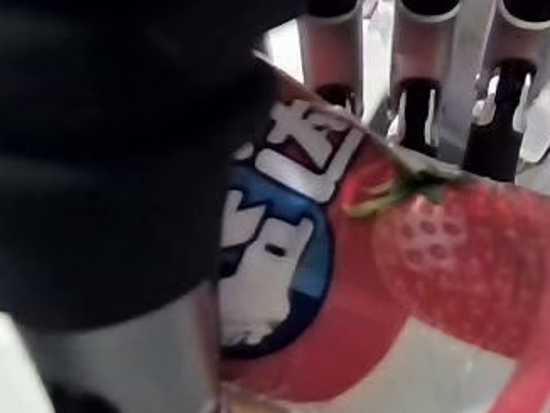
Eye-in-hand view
Looking at this photo, what's the depth of the strawberry label at (452, 292)?
1. 2 cm
2. 5 cm
3. 8 cm
3.
Straight-line distance, the strawberry label at (452, 292) to point (250, 113)? No need to be exact.
5 cm
Estimate how far from the lens point (412, 250) is.
1. 9 cm
2. 6 cm
3. 4 cm
1.
Report the depth value at point (250, 113). No need to be exact.
6 cm
How far is point (316, 125) from me, looking through this camera?
1. 9 cm
2. 5 cm
3. 17 cm
1.
